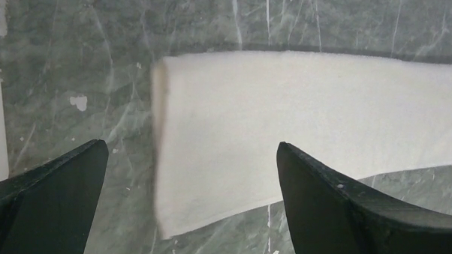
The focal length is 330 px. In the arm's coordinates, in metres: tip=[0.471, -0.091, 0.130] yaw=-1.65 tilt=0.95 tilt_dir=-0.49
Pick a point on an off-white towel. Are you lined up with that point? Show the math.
Off-white towel: pixel (383, 115)
Where the gripper would land if lowered straight down: (121, 124)
Error right in the picture ≈ 0.339 m
Error up in the picture ≈ -0.001 m
Picture right, in the arm's axes = (cos(yaw), sin(yaw)) = (cos(-1.65), sin(-1.65)) = (-0.079, -0.997)
Picture up, in the arm's axes = (-sin(yaw), cos(yaw)) = (0.997, -0.079)
Move = error right × picture right + error up × picture up = 0.339 × (-0.079, -0.997) + (-0.001) × (0.997, -0.079) = (-0.028, -0.338) m
New position = tip + move = (0.471, -0.091) + (-0.028, -0.338) = (0.443, -0.429) m
Distance to move = √((-0.028)² + (-0.338)²) = 0.339 m
Lined up (within 0.02 m)? 0.339 ≥ 0.02, so no
